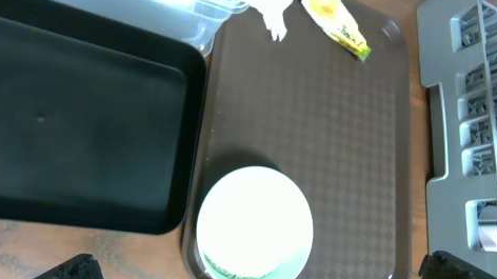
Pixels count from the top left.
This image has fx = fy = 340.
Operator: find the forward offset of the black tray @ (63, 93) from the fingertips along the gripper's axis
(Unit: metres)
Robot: 0.235 m
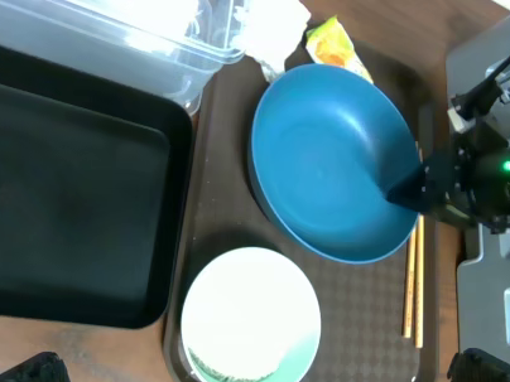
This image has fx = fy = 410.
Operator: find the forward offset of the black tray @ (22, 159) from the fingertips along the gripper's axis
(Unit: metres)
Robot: 0.234 m
